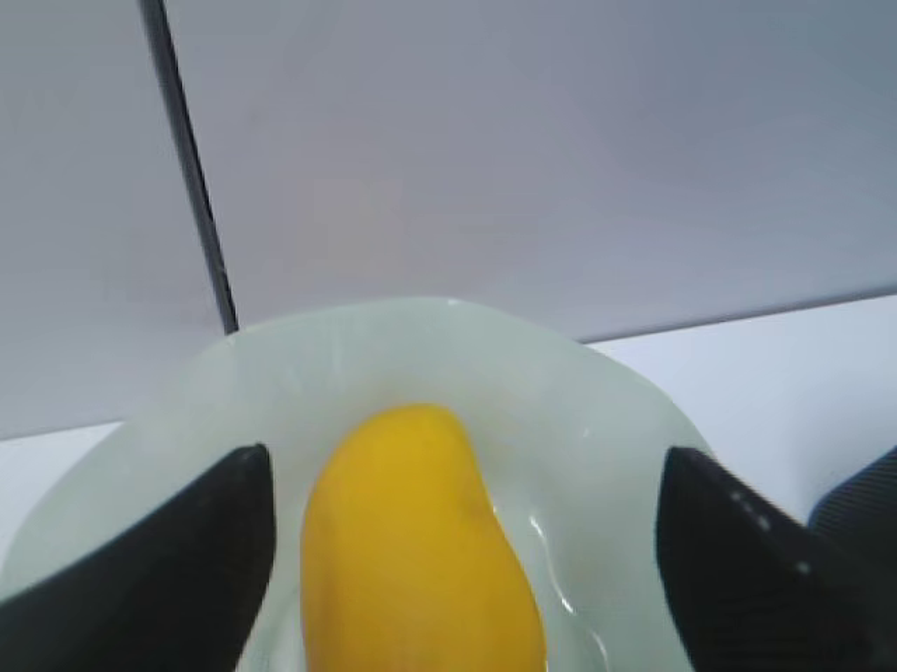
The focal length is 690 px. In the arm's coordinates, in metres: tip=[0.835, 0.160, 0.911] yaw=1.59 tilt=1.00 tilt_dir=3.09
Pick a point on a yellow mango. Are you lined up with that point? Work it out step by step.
Yellow mango: pixel (415, 587)
Where the gripper would land if lowered vertically: (426, 618)
Gap right in the image ≈ -0.004 m
Gap up in the image ≈ 0.008 m
Image right, in the arm's axes = (cos(yaw), sin(yaw)) = (cos(1.59), sin(1.59)) = (-0.019, 1.000)
Image up, in the arm's axes = (-sin(yaw), cos(yaw)) = (-1.000, -0.019)
Move = gap right × image right + gap up × image up = -0.004 × (-0.019, 1.000) + 0.008 × (-1.000, -0.019) = (-0.008, -0.004) m
Target = tip + move = (0.835, 0.160) + (-0.008, -0.004) = (0.827, 0.156) m
Length of the move = √((-0.008)² + (-0.004)²) = 0.009 m
Lined up (within 0.02 m)? 0.009 < 0.02, so yes
